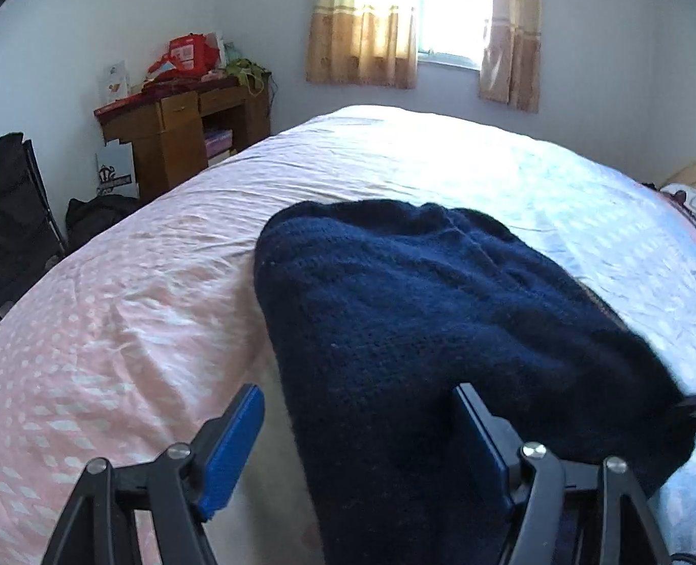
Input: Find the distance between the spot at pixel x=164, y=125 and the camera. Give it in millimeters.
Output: 1346
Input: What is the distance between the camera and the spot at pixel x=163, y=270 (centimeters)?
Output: 24
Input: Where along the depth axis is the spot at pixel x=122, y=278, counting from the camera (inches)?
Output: 9
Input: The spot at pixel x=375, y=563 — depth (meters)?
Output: 0.07
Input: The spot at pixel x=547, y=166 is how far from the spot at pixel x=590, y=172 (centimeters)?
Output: 28
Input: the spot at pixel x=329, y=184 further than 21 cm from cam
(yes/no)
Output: Yes
